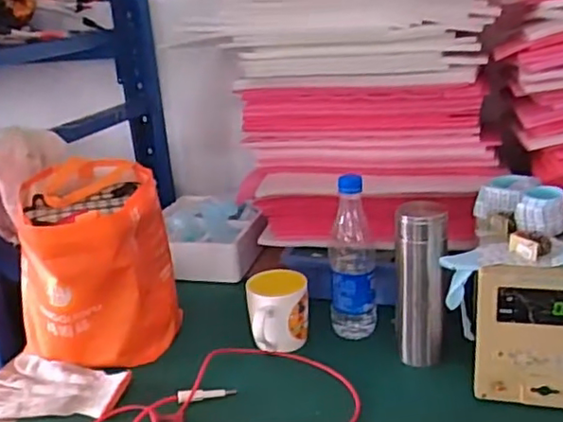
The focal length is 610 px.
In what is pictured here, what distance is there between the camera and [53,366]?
807mm

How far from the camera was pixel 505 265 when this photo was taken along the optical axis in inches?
26.72

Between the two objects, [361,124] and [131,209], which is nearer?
[131,209]

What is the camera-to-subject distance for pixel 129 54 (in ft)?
4.18

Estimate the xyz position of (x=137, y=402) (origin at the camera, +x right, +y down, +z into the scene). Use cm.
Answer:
(-17.3, 23.0, 72.9)

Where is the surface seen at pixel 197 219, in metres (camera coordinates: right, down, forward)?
(-0.156, 0.015, 1.125)

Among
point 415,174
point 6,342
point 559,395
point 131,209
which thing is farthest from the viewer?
point 415,174

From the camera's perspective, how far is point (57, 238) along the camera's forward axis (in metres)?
0.72

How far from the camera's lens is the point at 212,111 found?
129.3 cm

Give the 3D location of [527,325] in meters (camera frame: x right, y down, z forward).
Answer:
(0.265, 0.124, 0.669)

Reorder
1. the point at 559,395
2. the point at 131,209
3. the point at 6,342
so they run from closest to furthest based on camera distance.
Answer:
the point at 559,395 < the point at 131,209 < the point at 6,342

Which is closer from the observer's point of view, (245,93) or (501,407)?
(501,407)

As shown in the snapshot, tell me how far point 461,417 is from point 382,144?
16.18 inches

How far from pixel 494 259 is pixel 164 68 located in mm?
833

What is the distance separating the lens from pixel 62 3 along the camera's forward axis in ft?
3.92

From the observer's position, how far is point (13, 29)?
3.385 ft

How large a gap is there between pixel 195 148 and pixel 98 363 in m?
0.63

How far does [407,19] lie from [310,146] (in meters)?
0.24

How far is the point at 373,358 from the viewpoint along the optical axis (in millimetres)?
835

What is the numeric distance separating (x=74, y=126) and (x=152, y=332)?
0.44 metres

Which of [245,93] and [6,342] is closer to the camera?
[6,342]

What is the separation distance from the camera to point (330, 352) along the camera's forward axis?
0.85 metres

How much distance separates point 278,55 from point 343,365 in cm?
49.0
